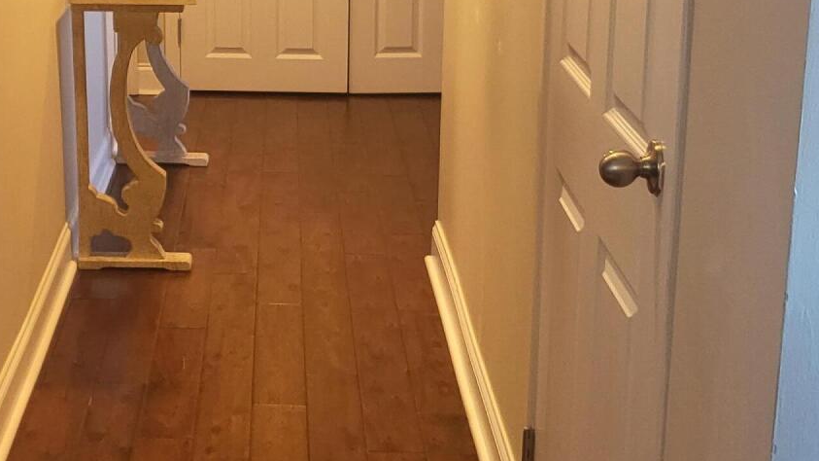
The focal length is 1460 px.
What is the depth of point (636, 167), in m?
1.697
